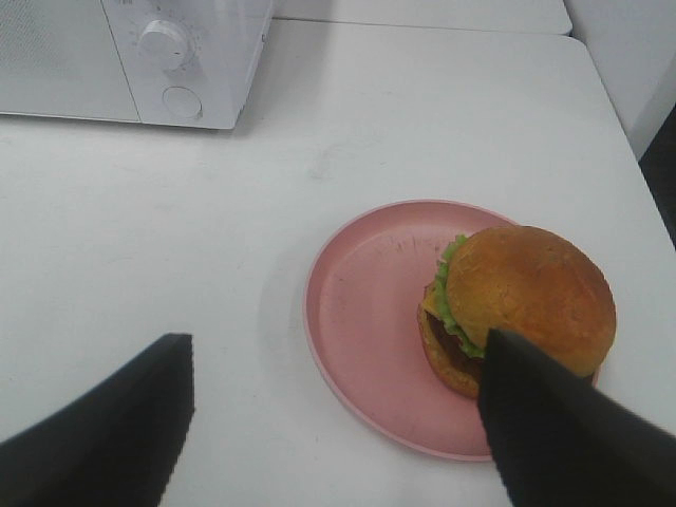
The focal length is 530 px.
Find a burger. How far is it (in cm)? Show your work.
Location: (520, 279)
Edges: (419, 324), (608, 289)
Apparent size = √((608 - 419)² + (324 - 289)²) = 192 px
Real size ≈ 12.1 cm
Depth = focal length · real size / apparent size = 530 · 12.1 / 192 = 33.4 cm
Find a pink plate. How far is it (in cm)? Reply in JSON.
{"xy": [372, 271], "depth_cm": 42.5}
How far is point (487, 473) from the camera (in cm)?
33.8
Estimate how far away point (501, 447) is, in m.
0.110
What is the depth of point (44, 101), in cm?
51.0
